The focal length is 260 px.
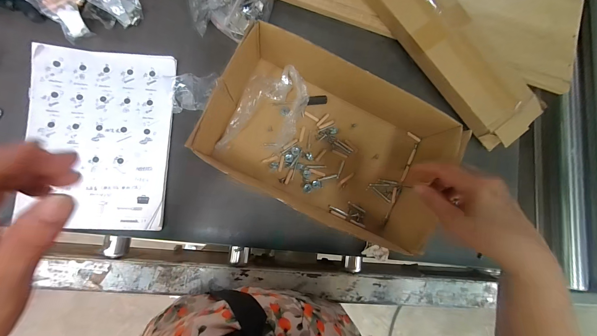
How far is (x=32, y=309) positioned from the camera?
1.114m

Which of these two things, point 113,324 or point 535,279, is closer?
point 535,279

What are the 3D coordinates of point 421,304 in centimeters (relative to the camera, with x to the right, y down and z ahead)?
(22.5, 24.8, 48.3)

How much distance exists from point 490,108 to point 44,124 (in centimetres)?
73.4

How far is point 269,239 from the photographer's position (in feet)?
1.467

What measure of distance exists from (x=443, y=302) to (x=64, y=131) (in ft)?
2.333

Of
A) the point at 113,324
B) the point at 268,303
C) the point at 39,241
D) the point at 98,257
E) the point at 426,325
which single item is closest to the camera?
the point at 39,241

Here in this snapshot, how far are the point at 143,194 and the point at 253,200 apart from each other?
6.93 inches

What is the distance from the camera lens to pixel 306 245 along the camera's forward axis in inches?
18.28

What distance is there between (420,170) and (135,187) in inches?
16.63

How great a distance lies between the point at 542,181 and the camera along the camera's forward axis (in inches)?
22.69

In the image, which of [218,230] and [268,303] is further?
[218,230]

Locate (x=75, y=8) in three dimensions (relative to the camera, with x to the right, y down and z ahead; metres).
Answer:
(-0.363, -0.260, 0.431)

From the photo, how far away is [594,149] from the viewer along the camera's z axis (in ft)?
1.790

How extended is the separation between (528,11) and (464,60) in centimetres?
22.8

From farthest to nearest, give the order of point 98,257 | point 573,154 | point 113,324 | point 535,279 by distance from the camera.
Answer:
point 113,324, point 573,154, point 98,257, point 535,279

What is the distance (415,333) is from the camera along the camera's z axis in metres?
1.322

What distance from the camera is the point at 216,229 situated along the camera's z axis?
44.4 centimetres

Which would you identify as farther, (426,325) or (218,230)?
(426,325)

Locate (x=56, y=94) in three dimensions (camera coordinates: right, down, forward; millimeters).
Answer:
(-390, -118, 427)

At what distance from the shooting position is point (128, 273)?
422 mm

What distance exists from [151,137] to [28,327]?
4.324ft

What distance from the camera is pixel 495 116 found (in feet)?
1.480
